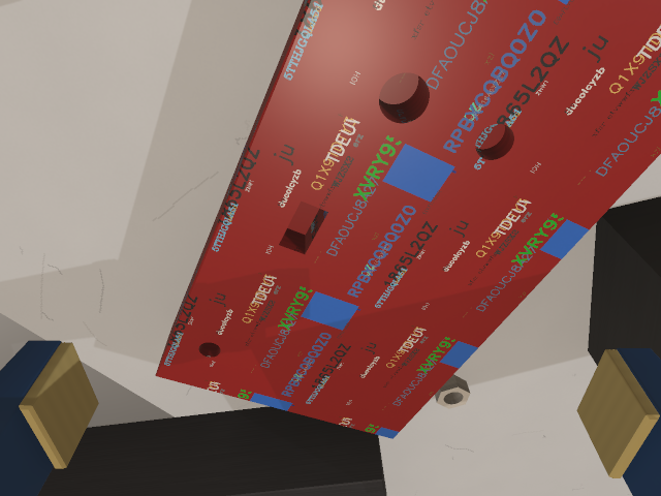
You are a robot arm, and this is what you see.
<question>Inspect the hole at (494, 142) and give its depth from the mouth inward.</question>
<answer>7 mm.</answer>
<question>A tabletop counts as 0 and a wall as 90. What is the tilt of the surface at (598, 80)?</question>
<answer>0°.</answer>
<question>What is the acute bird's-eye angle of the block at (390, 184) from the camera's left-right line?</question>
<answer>64°.</answer>
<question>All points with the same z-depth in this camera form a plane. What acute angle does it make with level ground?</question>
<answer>35°.</answer>
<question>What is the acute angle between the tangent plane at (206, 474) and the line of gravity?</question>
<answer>0°.</answer>
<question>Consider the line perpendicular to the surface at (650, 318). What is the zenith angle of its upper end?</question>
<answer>90°.</answer>
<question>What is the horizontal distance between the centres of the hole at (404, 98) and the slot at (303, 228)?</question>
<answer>43 mm.</answer>
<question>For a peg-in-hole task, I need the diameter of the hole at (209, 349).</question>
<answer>7 mm.</answer>
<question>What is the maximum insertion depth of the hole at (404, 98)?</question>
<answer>14 mm.</answer>
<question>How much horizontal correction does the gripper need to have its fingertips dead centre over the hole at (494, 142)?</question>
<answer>51 mm.</answer>
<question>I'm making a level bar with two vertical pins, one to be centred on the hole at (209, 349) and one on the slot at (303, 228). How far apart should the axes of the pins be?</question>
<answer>57 mm.</answer>
